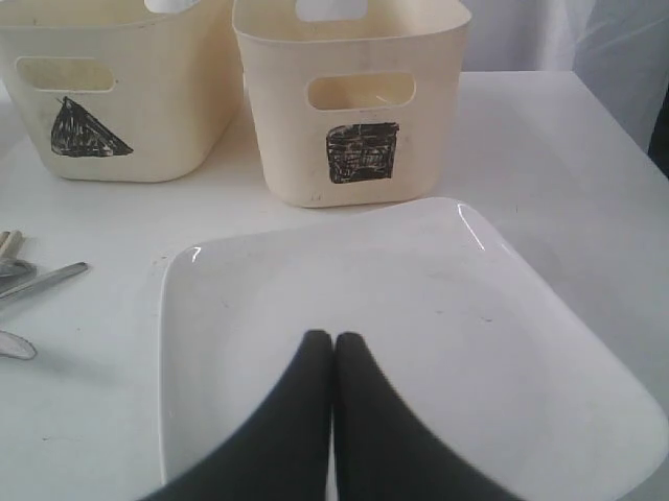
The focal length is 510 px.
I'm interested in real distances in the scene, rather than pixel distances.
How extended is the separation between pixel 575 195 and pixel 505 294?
15.7 cm

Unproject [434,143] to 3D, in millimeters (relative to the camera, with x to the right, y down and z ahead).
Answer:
(85, -71, 433)

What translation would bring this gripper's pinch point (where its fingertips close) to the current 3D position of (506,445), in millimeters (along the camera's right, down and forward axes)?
(93, 84, 157)

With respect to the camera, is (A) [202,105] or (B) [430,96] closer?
(B) [430,96]

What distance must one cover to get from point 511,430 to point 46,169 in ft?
1.678

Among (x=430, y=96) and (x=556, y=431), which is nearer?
(x=556, y=431)

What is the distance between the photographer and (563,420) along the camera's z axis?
28.7cm

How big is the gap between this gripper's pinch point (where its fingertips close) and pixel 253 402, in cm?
20.5

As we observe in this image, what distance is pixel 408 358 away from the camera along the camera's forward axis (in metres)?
0.325

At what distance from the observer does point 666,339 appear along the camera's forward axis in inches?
12.94

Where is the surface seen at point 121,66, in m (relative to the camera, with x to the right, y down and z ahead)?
(-0.170, -0.131, 0.419)

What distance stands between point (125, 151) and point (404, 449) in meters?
0.472

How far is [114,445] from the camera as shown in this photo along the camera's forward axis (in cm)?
29.0

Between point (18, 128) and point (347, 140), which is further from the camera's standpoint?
point (18, 128)

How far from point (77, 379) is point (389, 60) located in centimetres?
29.8

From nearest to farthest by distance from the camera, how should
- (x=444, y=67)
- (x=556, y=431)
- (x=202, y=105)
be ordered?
(x=556, y=431), (x=444, y=67), (x=202, y=105)

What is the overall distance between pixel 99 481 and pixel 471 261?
0.282m

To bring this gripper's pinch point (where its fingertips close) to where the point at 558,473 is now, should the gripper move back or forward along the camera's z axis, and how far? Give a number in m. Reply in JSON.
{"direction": "forward", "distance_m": 0.143}

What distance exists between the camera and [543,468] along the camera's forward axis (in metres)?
0.266

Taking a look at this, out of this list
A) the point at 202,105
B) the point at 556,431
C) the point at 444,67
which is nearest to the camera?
the point at 556,431

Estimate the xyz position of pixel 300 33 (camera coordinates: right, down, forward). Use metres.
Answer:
(-0.037, -0.220, 0.587)

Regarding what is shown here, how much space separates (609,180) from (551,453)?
0.303 meters

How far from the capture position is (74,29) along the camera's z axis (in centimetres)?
39.4

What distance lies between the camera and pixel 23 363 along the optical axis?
341 mm

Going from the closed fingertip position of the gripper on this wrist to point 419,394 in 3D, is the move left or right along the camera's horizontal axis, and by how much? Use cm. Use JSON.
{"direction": "right", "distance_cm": 5.2}

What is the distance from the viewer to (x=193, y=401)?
31.0 cm

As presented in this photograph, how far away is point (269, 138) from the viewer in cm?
42.3
